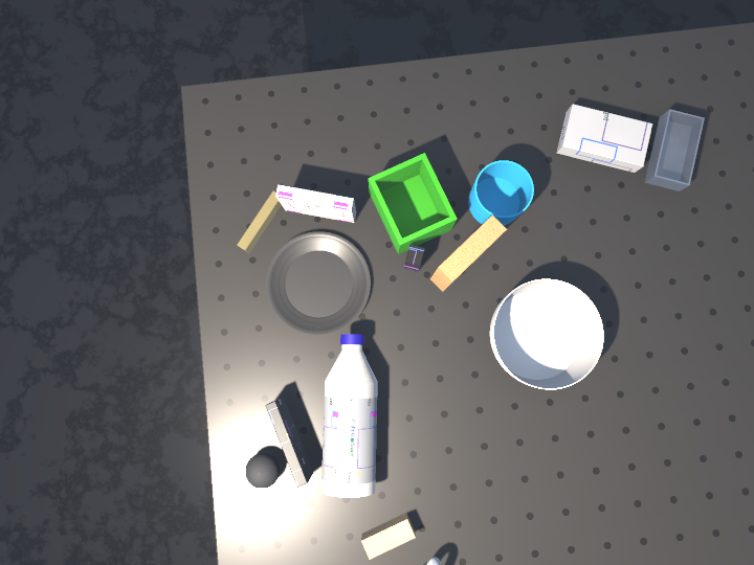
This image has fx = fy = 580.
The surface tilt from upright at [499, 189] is 90°.
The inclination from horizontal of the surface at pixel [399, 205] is 0°.
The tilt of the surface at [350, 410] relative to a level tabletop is 2°.
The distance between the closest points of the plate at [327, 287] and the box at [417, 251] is 46 millimeters.
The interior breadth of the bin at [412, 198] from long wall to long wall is 65 millimeters.
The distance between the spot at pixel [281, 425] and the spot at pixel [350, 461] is 93 millimeters.
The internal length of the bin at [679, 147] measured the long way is 91 millimeters.
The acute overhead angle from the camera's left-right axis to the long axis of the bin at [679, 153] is 75°.
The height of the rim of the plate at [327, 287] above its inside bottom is 8 millimeters.
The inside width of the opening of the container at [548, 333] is 132 millimeters.
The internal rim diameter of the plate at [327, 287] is 129 millimeters.
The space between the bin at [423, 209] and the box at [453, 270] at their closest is 28 millimeters.
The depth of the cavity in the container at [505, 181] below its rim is 60 millimeters.
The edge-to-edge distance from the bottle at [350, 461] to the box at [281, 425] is 14 millimeters.
